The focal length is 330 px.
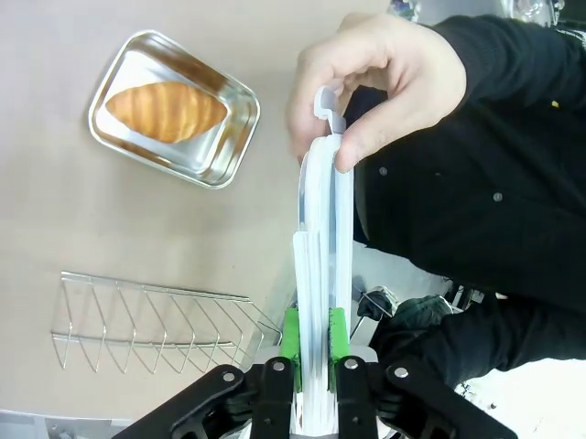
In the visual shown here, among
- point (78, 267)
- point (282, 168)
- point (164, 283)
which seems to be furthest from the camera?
point (282, 168)

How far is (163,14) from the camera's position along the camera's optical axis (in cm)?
31.6

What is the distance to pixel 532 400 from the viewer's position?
303.9cm

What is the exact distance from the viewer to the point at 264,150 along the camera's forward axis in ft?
1.467

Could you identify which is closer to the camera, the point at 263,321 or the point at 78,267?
the point at 78,267

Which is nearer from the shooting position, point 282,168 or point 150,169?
point 150,169

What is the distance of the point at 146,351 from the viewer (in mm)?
412

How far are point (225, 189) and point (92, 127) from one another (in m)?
0.189

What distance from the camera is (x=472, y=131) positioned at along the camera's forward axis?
37.5 cm

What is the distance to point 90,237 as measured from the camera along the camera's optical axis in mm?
338

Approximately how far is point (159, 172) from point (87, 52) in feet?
0.553

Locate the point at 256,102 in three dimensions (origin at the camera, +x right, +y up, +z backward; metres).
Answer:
(-0.037, 0.153, -0.381)

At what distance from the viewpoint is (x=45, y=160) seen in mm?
288

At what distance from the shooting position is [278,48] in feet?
1.368

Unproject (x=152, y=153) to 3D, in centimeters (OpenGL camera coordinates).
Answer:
(-15.1, 8.6, -34.7)

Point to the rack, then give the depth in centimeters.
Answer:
(157, 320), 41.2 centimeters

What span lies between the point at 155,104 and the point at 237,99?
0.113m

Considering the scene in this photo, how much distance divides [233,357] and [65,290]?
281 millimetres
